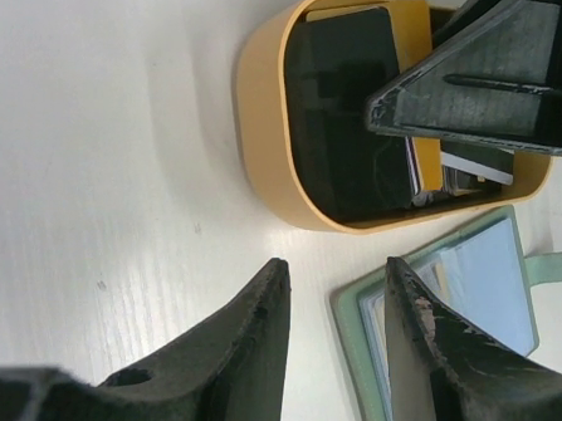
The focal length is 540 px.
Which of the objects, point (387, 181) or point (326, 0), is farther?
point (387, 181)

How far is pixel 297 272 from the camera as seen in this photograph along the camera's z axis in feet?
0.839

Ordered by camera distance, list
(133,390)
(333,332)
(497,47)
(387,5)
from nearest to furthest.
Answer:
(133,390)
(497,47)
(387,5)
(333,332)

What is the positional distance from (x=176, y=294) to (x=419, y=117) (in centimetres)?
12.0

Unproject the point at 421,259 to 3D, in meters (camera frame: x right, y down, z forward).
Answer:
(0.079, 0.027, 0.297)

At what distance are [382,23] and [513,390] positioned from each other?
195mm

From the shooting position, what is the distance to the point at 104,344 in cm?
21.0

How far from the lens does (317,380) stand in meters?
0.262

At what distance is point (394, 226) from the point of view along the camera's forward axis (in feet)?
0.761

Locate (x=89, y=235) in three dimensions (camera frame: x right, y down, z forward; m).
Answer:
(-0.069, 0.009, 0.207)

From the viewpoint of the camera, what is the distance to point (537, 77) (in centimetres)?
20.3

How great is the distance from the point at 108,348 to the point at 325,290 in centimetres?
10.1

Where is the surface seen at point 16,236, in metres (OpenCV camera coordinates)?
(-0.089, 0.009, 0.195)

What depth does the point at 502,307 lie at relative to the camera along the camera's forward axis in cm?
32.9

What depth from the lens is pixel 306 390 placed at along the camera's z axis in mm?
258

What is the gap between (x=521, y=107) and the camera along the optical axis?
0.676 feet

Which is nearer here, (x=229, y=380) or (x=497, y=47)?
(x=229, y=380)

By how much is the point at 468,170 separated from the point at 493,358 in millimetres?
207

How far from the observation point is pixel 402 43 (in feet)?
0.755

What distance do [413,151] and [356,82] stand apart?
3.9 cm

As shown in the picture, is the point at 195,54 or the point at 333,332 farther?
the point at 333,332

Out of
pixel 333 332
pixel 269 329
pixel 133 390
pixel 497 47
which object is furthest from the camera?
pixel 333 332
